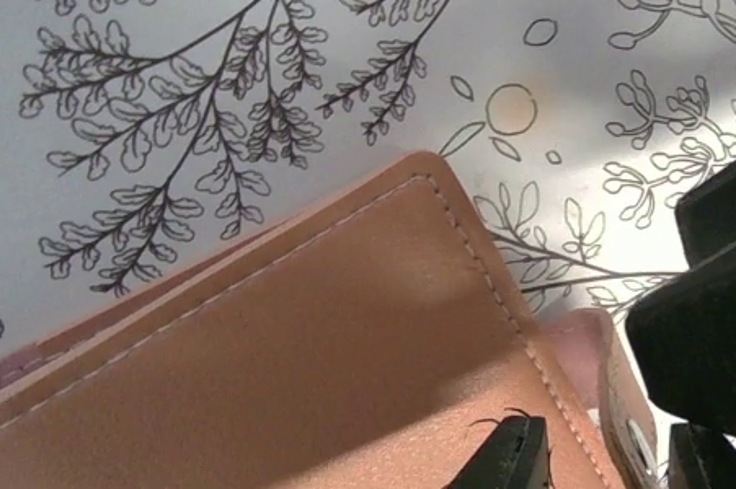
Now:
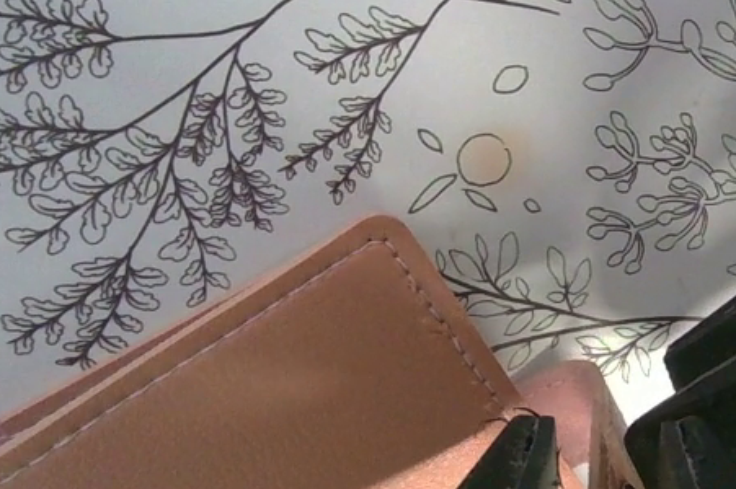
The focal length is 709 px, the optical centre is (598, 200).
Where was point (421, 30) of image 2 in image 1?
out of view
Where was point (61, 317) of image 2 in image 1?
[97, 243]
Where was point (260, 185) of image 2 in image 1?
[297, 121]
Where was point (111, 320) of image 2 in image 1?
[147, 249]
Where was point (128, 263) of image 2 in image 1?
[165, 192]
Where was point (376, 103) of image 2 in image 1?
[412, 47]
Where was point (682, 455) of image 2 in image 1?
on the gripper
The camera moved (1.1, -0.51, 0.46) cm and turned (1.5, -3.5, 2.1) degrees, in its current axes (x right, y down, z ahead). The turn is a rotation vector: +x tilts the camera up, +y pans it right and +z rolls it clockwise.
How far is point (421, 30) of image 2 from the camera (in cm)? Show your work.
In image 1: out of view, so can't triangulate
Depth ≈ 10.8 cm
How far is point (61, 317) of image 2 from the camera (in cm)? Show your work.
In image 1: (97, 243)
Lens distortion: too large to triangulate
Depth ≈ 9.6 cm
